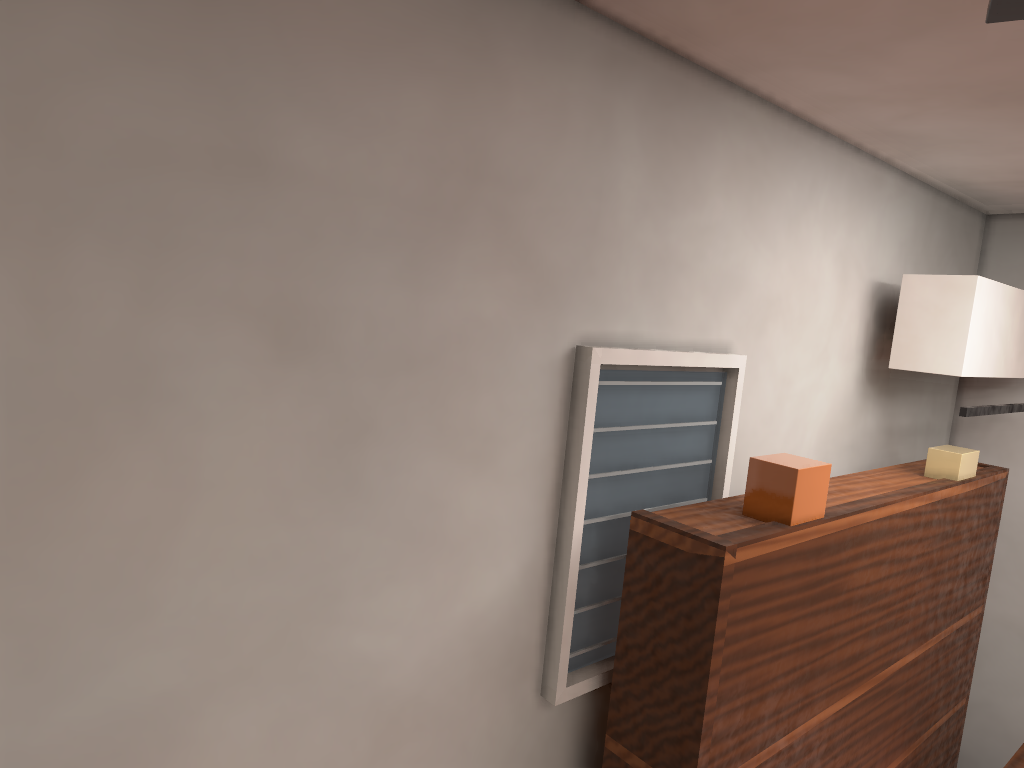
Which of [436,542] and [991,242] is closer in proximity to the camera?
[436,542]

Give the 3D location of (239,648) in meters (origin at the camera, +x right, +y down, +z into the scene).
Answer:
(-0.441, 0.428, 1.086)

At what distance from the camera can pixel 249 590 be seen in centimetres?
108.2

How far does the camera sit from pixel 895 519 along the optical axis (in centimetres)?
186.0

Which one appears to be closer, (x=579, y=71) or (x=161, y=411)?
(x=161, y=411)

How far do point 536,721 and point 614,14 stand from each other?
61.77 inches

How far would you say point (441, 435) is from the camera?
4.200ft

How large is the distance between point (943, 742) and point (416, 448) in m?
2.48

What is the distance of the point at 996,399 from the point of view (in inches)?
117.62

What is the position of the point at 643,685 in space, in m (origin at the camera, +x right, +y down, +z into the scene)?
(0.287, 0.658, 1.465)

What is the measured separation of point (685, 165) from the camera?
1.63 m

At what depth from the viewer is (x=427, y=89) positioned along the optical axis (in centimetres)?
115.7

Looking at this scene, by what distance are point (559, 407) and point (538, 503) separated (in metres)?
0.22

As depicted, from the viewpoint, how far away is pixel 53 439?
0.88 meters

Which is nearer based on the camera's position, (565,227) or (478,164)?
(478,164)

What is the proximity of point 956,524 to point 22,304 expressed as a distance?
2555 millimetres

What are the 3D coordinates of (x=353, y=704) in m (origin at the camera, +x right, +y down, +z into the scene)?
(-0.293, 0.592, 1.240)

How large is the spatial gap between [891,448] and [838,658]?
1259mm

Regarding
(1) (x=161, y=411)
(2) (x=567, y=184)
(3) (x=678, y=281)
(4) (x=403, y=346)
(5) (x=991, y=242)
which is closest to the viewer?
(1) (x=161, y=411)

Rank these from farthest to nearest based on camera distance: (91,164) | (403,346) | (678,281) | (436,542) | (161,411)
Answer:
(678,281) > (436,542) > (403,346) > (161,411) > (91,164)

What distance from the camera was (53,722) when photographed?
3.052 feet

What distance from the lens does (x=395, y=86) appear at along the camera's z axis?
1.12m

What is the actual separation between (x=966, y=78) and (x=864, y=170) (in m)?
0.69
